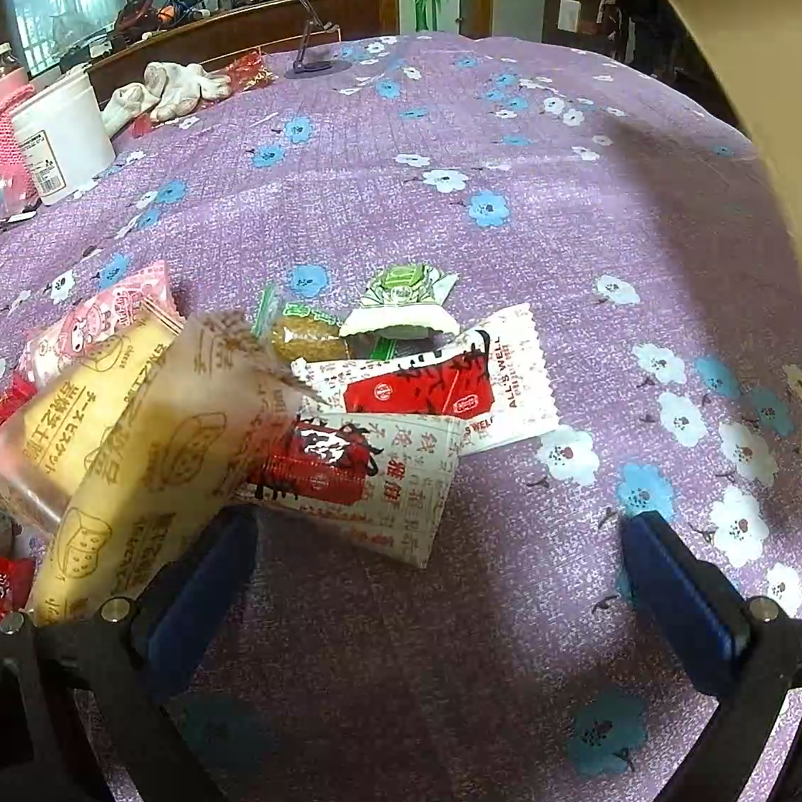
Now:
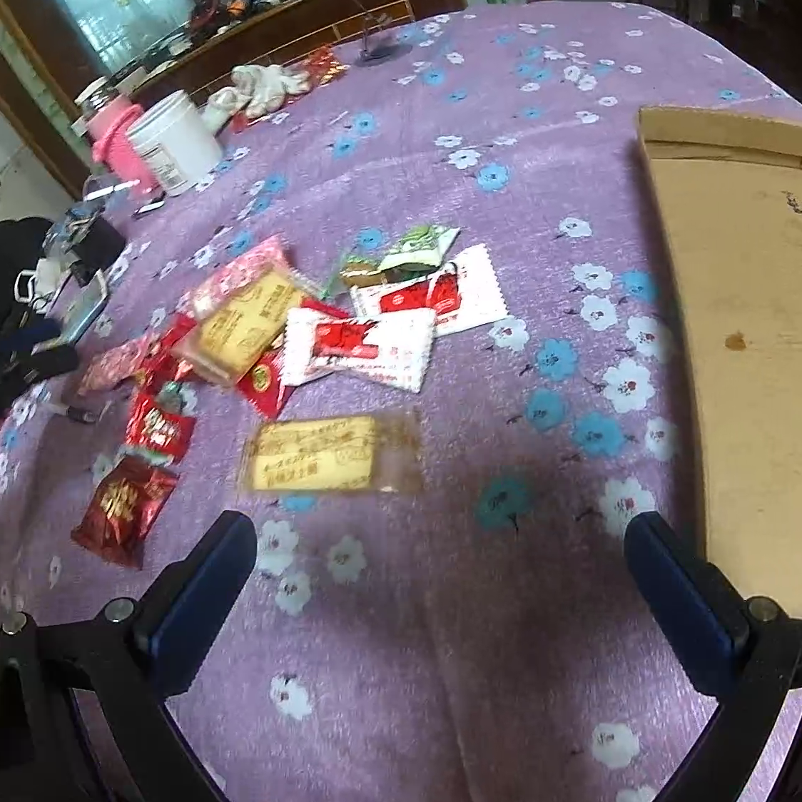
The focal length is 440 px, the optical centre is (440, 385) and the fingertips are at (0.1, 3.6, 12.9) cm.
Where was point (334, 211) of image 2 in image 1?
[252, 235]
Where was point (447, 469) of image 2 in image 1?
[505, 700]
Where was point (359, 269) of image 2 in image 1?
[304, 329]
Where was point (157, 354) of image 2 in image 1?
out of view
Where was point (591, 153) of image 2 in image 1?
[607, 193]
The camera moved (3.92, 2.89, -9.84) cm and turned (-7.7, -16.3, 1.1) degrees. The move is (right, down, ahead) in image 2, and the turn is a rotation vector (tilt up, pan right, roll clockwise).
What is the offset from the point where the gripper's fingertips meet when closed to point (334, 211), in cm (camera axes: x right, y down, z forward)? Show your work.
Same point in image 1: (252, 235)
Lens distortion: too large to triangulate
Depth by eye ≈ 29.1 cm
Right of the camera ≈ -7.6 cm
Down from the camera ≈ -12.5 cm
Offset = (right, down, depth) - fingertips = (-7.6, -12.5, 29.1) - (0.1, 3.6, 12.9) = (-7.7, -16.1, 16.2) cm
Between the fingers? no
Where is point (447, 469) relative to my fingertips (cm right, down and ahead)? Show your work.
Same point in image 1: (505, 700)
Lens distortion: large, but it has little effect on this depth
With the camera's turn undone = (505, 700) rotated by (7.7, 16.3, -1.1) degrees = (636, 637)
Shift in x = 636 - 447 = 189 px
Pixels from centre = 636 - 440 = 196 px
Depth = (focal length × move right - pixels from centre × move ahead) / shift = (440 × 3.92 - 196 × (-9.84)) / 189 = (1724.8 - (-1928.64)) / 189 = 3653.44 / 189 = 19.3 cm
Right of the camera = (x - centre x) × depth / focal length = (447 - 440) × 19.3 / 440 = 0.3 cm
Down from the camera = (y - centre y) × depth / focal length = (469 - 385) × 19.3 / 440 = 3.7 cm
Offset = (right, down, depth) - fingertips = (0.3, 3.7, 19.3) - (0.1, 3.6, 12.9) = (0.2, 0.1, 6.4) cm
Between the fingers? no
